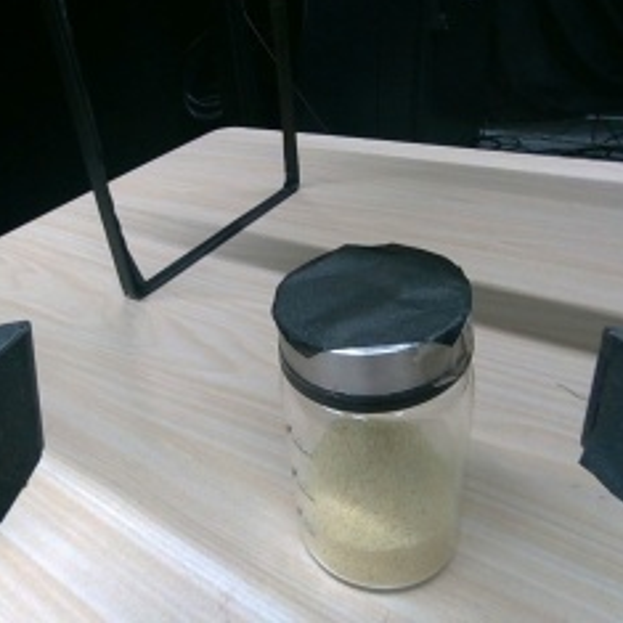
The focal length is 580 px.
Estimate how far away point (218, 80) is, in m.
1.63
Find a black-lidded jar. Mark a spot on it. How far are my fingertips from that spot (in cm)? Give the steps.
Where the fingertips would meet: at (301, 337), depth: about 11.2 cm
Black-lidded jar: at (372, 308), depth: about 15.3 cm
Forward = object depth - fingertip depth = 15.3 - 11.2 = 4.1 cm
Right of the fingertips: about 2.2 cm
Down from the fingertips: about -0.5 cm
Straight-line distance = sqrt(forward^2 + right^2 + down^2) = sqrt(4.1^2 + 2.2^2 + (-0.5)^2) = 4.7 cm
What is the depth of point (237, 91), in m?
1.59
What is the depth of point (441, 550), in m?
0.19
